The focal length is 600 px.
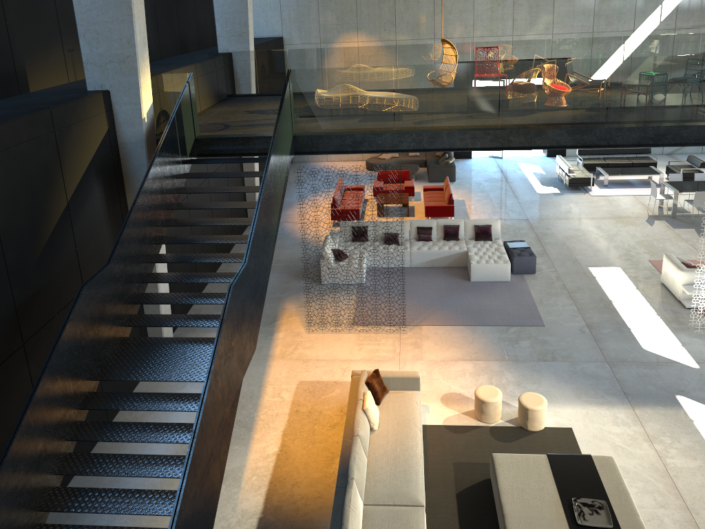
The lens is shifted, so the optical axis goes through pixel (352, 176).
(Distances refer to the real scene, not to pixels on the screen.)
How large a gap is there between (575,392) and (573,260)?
16.8 ft

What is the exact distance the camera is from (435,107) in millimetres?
15889

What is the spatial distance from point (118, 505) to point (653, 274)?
11.5 metres

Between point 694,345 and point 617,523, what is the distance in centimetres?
502

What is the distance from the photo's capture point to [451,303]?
485 inches

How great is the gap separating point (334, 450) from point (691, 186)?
12.9 m

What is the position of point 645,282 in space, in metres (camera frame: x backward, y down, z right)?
(-12.85, 2.25, 6.23)

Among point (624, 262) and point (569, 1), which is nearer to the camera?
point (624, 262)

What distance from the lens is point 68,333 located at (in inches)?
258

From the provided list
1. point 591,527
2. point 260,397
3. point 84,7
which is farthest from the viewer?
point 260,397

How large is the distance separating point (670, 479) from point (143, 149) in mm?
8710

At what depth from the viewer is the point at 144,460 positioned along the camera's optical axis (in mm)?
6393

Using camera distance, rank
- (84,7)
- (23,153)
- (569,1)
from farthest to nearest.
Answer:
(569,1) → (84,7) → (23,153)

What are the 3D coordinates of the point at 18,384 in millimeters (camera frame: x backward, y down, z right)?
(-7048, 2431, -3900)

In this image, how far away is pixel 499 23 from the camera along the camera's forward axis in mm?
21729

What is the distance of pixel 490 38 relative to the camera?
2190cm

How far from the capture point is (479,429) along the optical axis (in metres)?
8.70

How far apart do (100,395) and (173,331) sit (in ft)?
15.4

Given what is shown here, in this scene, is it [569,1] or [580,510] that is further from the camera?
[569,1]

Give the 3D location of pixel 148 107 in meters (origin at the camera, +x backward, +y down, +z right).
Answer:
(-9.60, -1.09, -3.24)

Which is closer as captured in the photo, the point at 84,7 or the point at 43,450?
the point at 43,450

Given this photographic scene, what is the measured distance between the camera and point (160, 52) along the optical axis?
14574 millimetres

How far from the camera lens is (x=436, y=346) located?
10.8m
